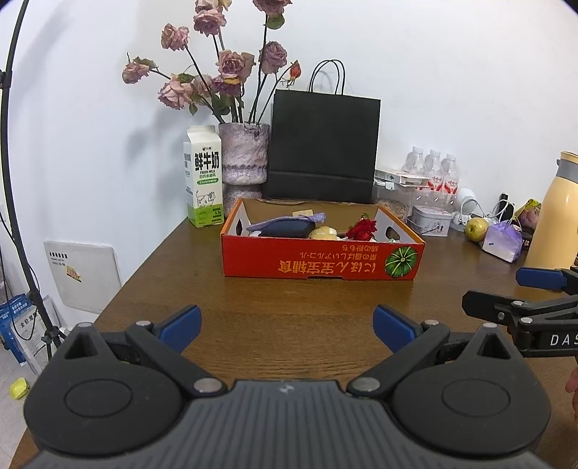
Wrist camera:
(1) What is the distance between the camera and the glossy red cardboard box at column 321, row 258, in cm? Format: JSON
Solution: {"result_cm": 40.8}
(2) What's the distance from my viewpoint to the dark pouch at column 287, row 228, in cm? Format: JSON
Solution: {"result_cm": 43.4}
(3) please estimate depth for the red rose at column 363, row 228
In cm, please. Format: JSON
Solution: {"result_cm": 45.9}
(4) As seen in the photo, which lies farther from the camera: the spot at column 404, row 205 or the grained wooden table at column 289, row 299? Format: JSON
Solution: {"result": "spot at column 404, row 205"}
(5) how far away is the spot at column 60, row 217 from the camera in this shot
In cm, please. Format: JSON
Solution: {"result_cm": 77.4}
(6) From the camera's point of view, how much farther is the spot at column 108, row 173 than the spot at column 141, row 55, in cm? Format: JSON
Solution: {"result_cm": 14.0}
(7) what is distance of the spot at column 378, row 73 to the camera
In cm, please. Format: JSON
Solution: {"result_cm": 61.8}
